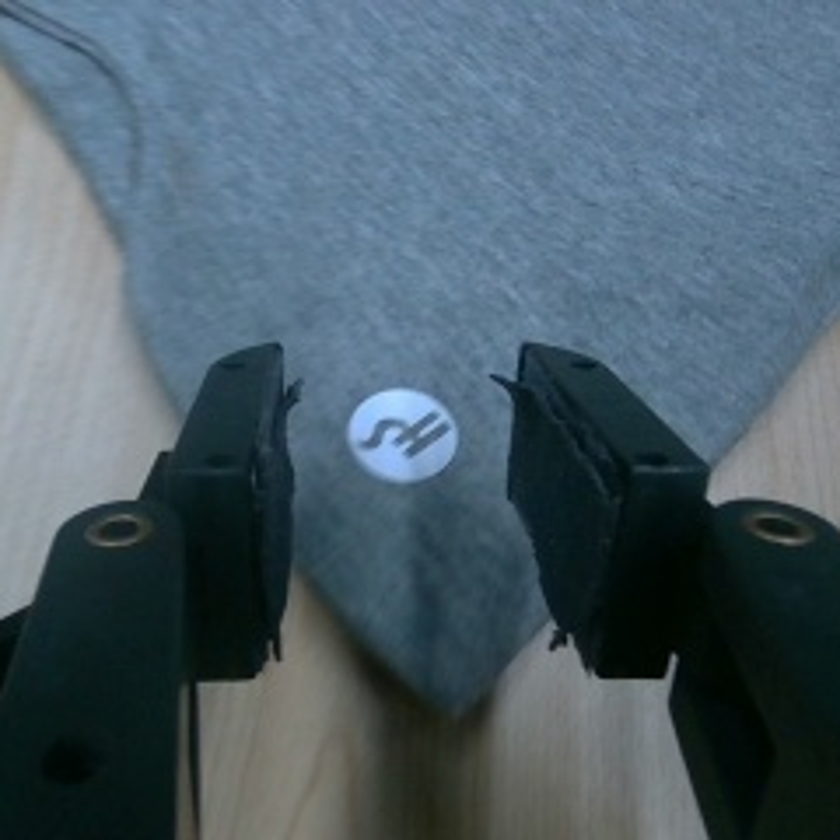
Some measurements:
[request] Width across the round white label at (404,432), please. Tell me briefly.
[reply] Measured across, the round white label at (404,432) comes to 0.018 m.
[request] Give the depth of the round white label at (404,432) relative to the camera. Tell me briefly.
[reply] The camera is separated from the round white label at (404,432) by 0.127 m.
